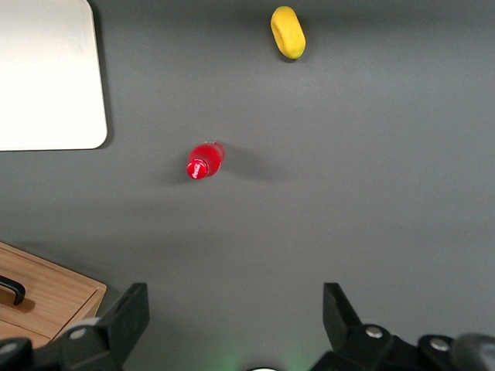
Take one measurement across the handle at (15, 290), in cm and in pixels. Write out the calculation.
Physical size ≈ 5.0 cm
Edge pixels: (6, 277), (22, 300)
Apparent size = √((22 - 6)² + (300 - 277)²) = 28 px
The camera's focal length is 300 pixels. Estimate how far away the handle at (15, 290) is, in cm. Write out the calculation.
Distance = focal length × physical size / apparent size = 300 × 5.0 / 28 = 53.6 cm
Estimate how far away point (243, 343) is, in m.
0.689
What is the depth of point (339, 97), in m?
0.576
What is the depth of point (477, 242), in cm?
66.3
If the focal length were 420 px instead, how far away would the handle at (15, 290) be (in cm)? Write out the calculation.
Distance = focal length × physical size / apparent size = 420 × 5.0 / 28 = 75.0 cm
